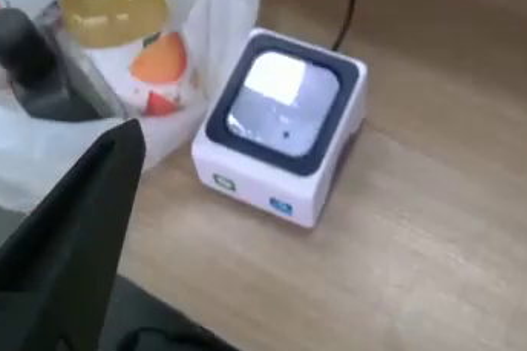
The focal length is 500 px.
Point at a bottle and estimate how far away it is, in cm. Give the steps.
Position in the image: (49, 94)
Endpoints: (9, 82), (54, 49)
Size in pixels = √((54 - 9)² + (82 - 49)²) = 56 px
Actual size ≈ 3.6 cm
Distance from the camera = focal length · actual size / size in pixels = 500 · 3.6 / 56 = 32.1 cm
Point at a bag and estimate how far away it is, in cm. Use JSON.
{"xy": [5, 154], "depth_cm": 33.3}
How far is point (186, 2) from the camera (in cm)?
46.0
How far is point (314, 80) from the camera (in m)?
0.360
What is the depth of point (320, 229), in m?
0.377
